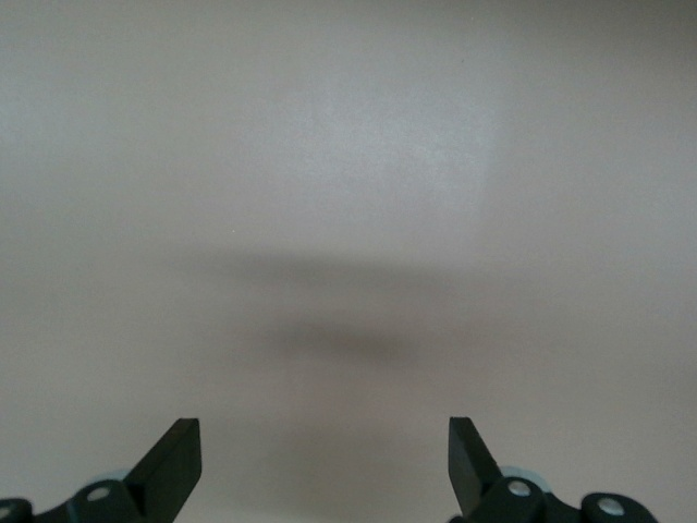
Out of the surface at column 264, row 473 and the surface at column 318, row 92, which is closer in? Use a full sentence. It looks like the surface at column 318, row 92 is nearer.
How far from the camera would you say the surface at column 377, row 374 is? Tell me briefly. I'd estimate 495 mm.
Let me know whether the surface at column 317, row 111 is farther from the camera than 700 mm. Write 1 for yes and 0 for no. 0
